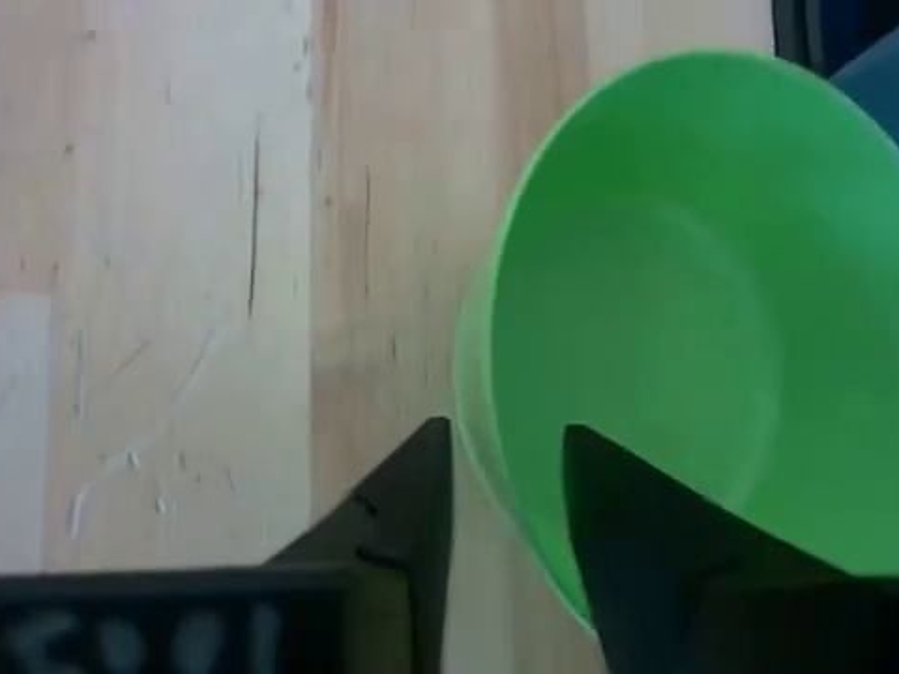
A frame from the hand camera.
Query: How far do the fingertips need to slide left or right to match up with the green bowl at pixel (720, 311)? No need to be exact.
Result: About 2 inches to the right, I think.
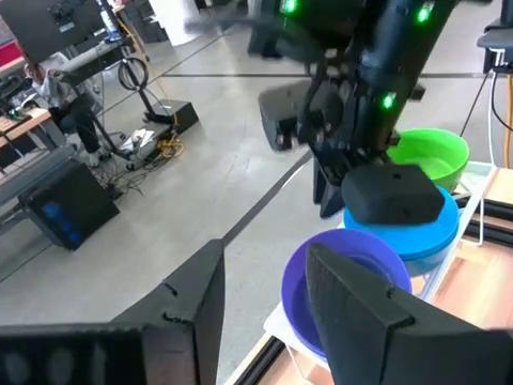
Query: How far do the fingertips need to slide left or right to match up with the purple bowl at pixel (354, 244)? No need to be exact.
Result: About 4 inches to the right, I think.
